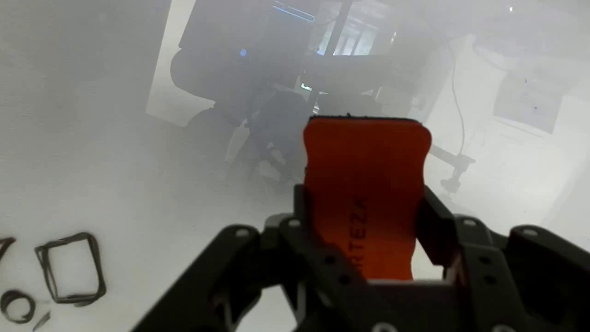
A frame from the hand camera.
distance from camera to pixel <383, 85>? Approximately 255 millimetres
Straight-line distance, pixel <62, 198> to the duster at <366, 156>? Approximately 273 millimetres
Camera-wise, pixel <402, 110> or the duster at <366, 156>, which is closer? The duster at <366, 156>
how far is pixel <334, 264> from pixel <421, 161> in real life Approximately 74 millimetres
